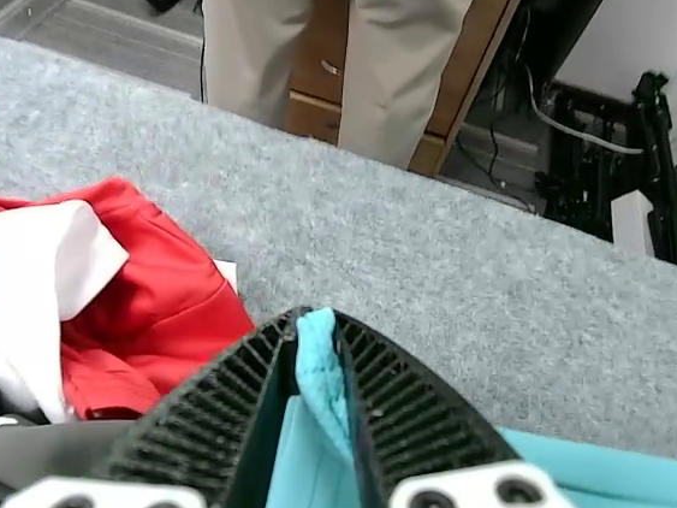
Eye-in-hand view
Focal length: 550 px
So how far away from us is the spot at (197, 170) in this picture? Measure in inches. 14.7 in
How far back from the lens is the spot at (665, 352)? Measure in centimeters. 32.6 cm
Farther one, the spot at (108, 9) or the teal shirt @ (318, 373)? the spot at (108, 9)
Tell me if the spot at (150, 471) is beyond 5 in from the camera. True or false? false
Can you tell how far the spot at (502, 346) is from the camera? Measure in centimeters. 31.9 cm
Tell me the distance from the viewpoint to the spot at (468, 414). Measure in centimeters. 9.3 cm
